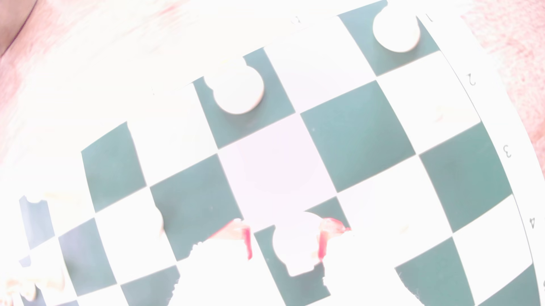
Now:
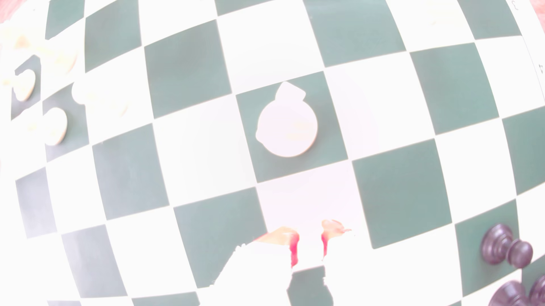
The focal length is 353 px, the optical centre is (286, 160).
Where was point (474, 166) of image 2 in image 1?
out of view
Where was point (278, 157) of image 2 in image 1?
out of view
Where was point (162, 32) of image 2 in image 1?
[132, 274]
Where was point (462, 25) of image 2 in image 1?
[439, 220]
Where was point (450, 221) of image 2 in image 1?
out of view
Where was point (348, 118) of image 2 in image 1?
out of view
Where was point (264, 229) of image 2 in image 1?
out of view
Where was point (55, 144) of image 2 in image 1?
out of view
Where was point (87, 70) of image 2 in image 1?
[79, 295]
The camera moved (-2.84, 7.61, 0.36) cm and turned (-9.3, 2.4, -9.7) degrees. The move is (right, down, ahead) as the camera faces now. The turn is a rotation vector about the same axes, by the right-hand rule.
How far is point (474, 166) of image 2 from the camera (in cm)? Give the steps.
Match in image 1: out of view, so can't triangulate
Depth by eye ~ 12.9 cm
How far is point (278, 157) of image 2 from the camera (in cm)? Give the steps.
Match in image 1: out of view, so can't triangulate
Depth by eye ~ 13.6 cm
